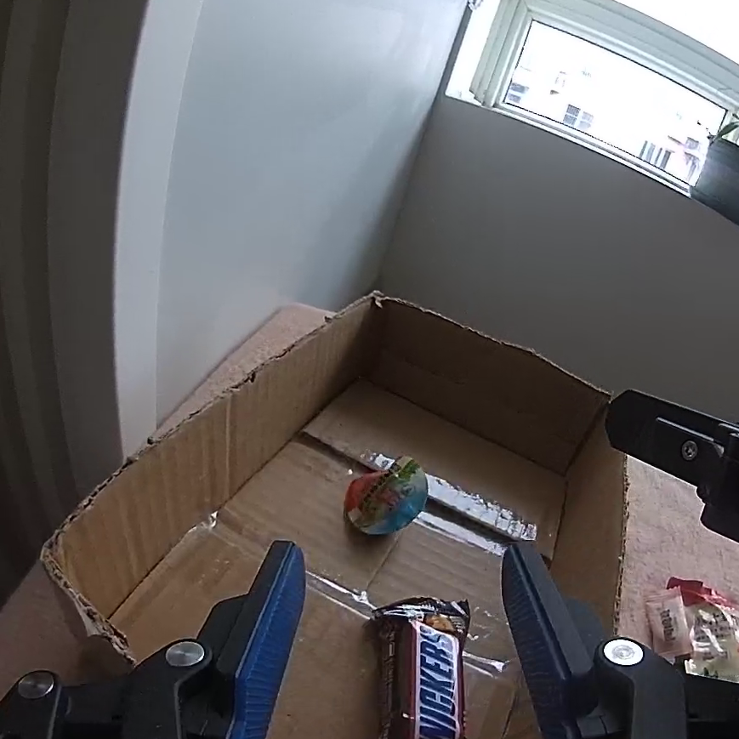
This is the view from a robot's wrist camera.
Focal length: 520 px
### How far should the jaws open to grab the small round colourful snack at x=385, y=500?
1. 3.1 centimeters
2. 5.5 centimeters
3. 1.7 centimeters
1. 3.1 centimeters

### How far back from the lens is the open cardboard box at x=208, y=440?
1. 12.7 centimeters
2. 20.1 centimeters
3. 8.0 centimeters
2. 20.1 centimeters

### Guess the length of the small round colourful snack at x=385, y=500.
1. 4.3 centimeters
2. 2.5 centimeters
1. 4.3 centimeters

